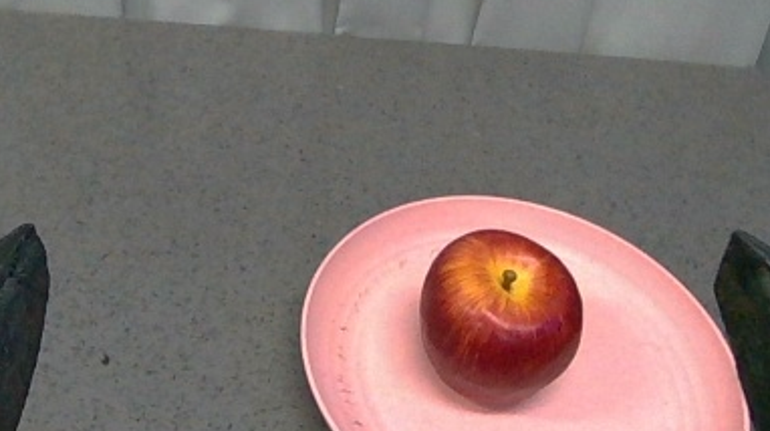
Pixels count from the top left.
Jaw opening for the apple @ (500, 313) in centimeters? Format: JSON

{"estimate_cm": 8.1}

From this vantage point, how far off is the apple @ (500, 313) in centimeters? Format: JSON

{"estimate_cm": 38.0}

